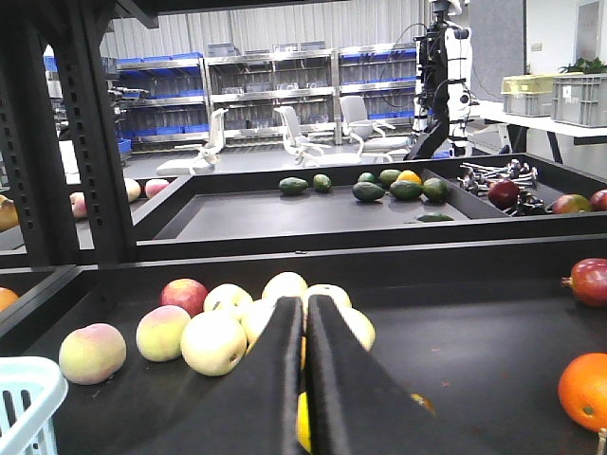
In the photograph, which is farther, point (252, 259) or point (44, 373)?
point (252, 259)

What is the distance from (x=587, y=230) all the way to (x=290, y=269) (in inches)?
23.27

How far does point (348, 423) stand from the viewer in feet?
0.214

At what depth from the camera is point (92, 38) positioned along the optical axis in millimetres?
823

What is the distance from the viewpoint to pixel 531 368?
597mm

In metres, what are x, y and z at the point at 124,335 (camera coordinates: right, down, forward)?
(-0.281, 0.196, 0.756)

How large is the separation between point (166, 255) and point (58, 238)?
203 millimetres

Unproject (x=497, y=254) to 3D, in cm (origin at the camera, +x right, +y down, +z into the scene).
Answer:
(34.7, 7.4, 83.1)

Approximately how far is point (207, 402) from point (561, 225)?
1.001 m

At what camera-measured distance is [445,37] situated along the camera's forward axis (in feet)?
7.538

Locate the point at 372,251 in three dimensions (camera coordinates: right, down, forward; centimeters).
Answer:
(12.7, 7.0, 83.3)

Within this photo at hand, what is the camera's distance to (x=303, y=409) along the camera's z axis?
10.9 centimetres

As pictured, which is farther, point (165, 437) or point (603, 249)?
point (603, 249)

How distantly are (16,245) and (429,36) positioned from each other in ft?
6.782

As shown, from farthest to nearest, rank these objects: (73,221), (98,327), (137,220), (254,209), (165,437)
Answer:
(254,209) > (137,220) > (73,221) > (98,327) > (165,437)

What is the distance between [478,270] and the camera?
0.840 metres

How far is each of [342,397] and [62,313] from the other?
0.816 meters

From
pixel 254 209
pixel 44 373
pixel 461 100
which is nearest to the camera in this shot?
pixel 44 373

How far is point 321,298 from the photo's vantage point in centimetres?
11.3

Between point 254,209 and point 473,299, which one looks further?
point 254,209

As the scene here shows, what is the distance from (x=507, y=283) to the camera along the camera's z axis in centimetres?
82.9

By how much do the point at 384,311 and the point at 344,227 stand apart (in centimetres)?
43.5

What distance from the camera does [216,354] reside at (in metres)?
0.599
